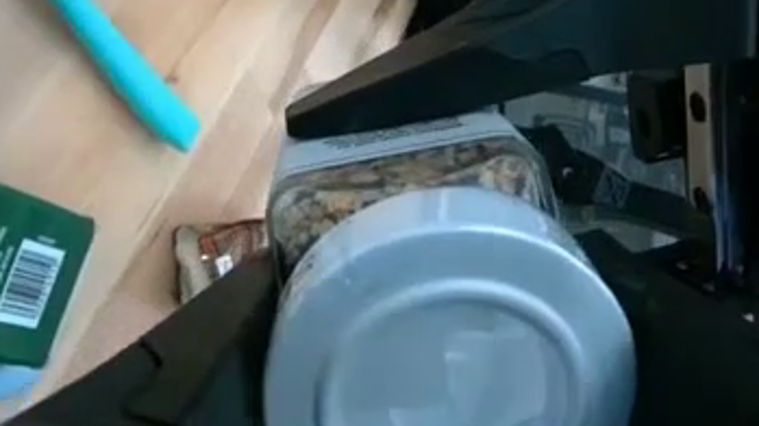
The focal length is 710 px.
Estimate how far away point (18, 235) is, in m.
0.24
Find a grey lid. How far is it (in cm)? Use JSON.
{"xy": [446, 377], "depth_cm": 8.0}
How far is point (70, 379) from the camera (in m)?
0.31
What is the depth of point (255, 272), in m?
0.10
